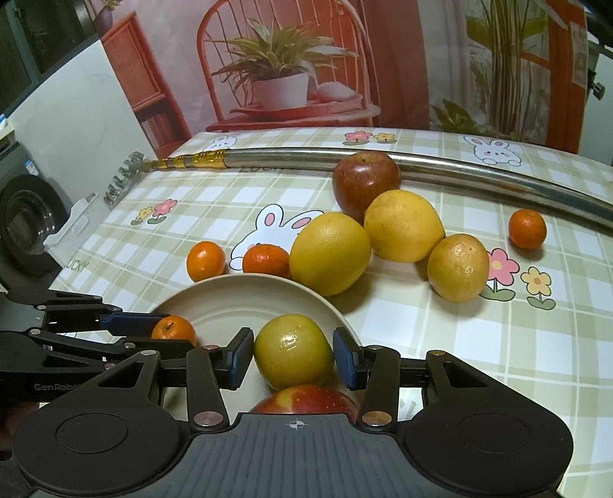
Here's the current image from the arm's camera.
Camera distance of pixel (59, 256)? 867 mm
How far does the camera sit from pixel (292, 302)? 201 mm
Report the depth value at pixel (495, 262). 197 mm
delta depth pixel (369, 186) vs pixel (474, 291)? 57 mm
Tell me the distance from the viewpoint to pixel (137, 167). 525 mm
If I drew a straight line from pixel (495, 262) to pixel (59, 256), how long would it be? 1303 mm
